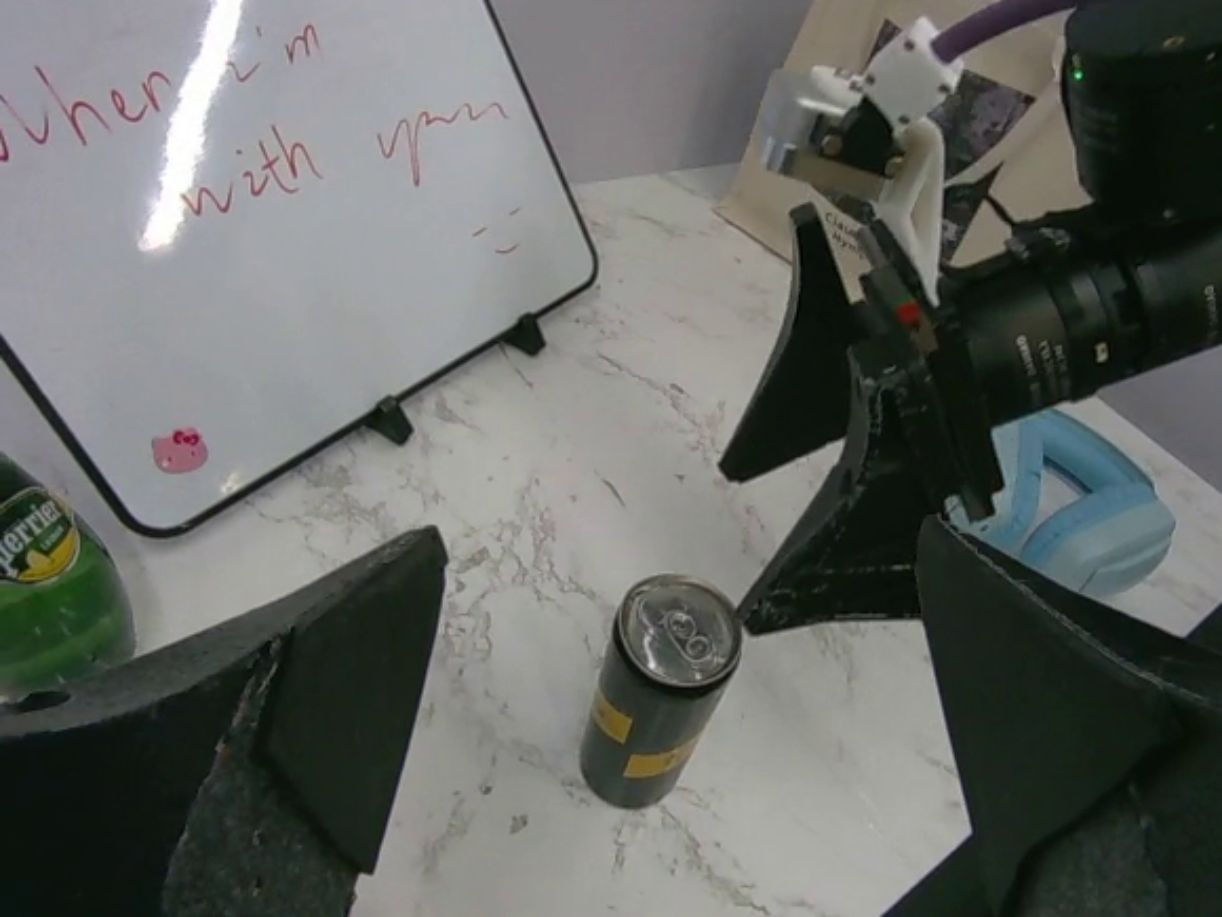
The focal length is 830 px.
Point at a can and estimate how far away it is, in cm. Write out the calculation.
Position in the image: (677, 641)
Opposite edges: (598, 677), (715, 707)
Size in pixels = √((715 - 598)² + (707 - 677)²) = 121 px
Real size ≈ 5.3 cm
Distance from the camera = focal length · real size / size in pixels = 830 · 5.3 / 121 = 36.4 cm
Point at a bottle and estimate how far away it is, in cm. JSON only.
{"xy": [68, 629], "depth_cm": 37.5}
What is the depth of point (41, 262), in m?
0.429
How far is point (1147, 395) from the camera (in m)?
0.855
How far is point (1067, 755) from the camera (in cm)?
8.9
